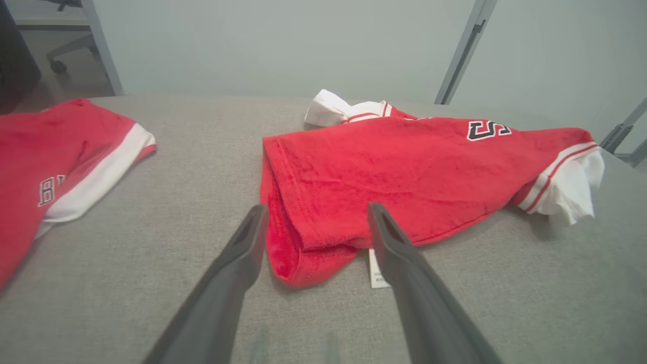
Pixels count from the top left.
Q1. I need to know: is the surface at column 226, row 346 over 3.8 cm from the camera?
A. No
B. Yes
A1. B. Yes

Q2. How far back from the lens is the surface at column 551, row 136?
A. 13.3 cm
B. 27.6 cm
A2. B. 27.6 cm

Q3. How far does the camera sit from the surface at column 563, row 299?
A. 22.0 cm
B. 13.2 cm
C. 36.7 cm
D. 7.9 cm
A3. A. 22.0 cm

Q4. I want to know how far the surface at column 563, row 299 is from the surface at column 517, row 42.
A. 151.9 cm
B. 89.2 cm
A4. B. 89.2 cm

